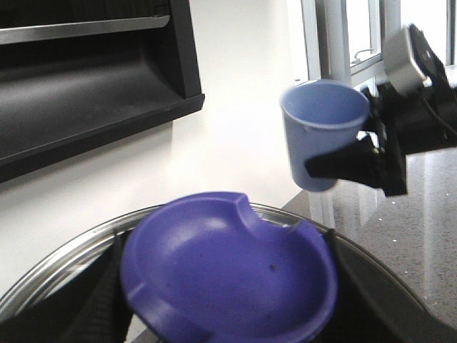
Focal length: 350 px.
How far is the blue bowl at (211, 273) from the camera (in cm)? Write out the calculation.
Actual span ≈ 5.2 cm
Edge pixels: (121, 267), (334, 267)
Apparent span = 334 - 121 = 213 px
Distance = focal length · actual span / apparent span = 350 · 5.2 / 213 = 8.5 cm
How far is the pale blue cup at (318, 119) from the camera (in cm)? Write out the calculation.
Actual span ≈ 11.1 cm
Edge pixels: (292, 173), (337, 82)
Apparent span = √((337 - 292)² + (173 - 82)²) = 102 px
Distance = focal length · actual span / apparent span = 350 · 11.1 / 102 = 38.1 cm
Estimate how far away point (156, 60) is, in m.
0.480
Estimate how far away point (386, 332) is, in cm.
6.6
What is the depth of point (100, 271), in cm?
8.4
